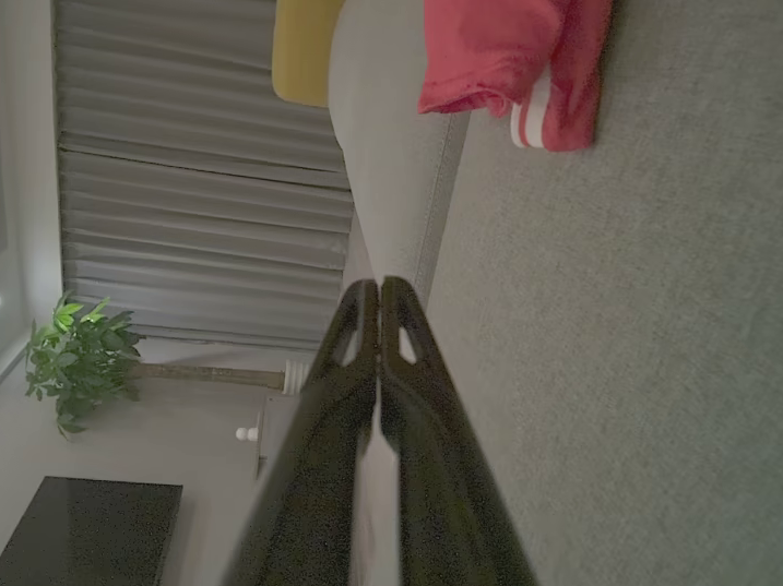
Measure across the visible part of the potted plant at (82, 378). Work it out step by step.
Physical span ≈ 78.0 cm
Edge pixels: (82, 303), (82, 430)
Apparent span = 430 − 303 = 127 px
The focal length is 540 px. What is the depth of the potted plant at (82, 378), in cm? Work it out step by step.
Depth = focal length × physical span / apparent span = 540 × 78.0 / 127 = 331.7 cm
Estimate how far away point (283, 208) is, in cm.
386.8
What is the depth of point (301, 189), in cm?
382.8
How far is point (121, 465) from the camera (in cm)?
301.8
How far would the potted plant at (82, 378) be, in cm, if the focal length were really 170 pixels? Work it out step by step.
Depth = focal length × physical span / apparent span = 170 × 78.0 / 127 = 104.4 cm
